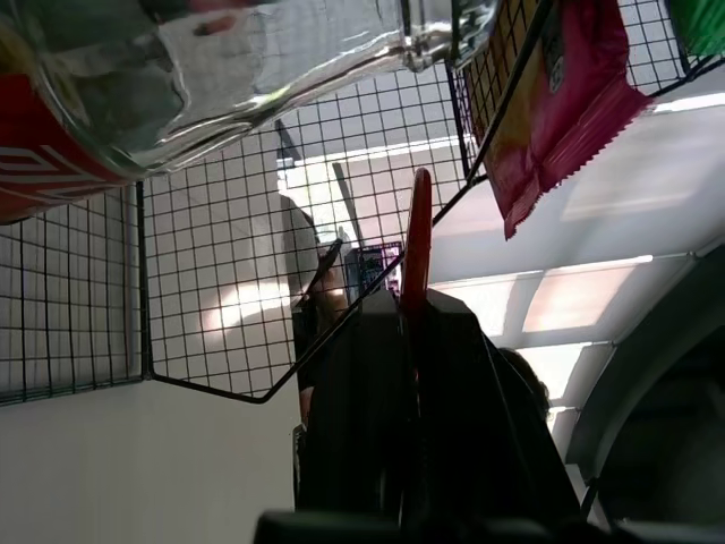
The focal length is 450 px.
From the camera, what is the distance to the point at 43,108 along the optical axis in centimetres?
7.4

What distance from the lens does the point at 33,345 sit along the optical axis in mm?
178

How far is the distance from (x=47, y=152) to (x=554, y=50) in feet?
0.402

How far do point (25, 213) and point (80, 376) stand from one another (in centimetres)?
12.4

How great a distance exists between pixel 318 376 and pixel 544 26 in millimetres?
112

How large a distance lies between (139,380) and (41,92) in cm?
20.3

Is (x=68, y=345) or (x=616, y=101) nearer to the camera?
(x=616, y=101)

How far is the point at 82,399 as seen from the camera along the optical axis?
0.651 feet

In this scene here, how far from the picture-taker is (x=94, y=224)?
0.748ft

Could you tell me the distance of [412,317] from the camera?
0.286 feet

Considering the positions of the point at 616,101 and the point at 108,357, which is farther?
the point at 108,357

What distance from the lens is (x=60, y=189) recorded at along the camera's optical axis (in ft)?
0.306

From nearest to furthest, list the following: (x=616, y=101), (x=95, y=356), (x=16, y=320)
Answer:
1. (x=616, y=101)
2. (x=16, y=320)
3. (x=95, y=356)

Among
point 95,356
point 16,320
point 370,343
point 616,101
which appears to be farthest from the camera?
point 95,356

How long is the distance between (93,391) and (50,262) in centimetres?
6.3

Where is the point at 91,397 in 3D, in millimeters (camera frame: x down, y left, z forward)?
(57, 127, 204)

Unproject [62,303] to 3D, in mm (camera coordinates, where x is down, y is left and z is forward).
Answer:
(13, 135, 197)

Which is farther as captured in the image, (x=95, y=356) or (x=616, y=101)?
(x=95, y=356)

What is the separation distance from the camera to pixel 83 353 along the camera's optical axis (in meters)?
0.204

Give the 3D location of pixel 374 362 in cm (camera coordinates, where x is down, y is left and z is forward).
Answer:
(1.4, -0.2, 6.9)

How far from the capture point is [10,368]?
0.545 feet

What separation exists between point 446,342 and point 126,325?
220 millimetres

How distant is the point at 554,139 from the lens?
5.49 inches
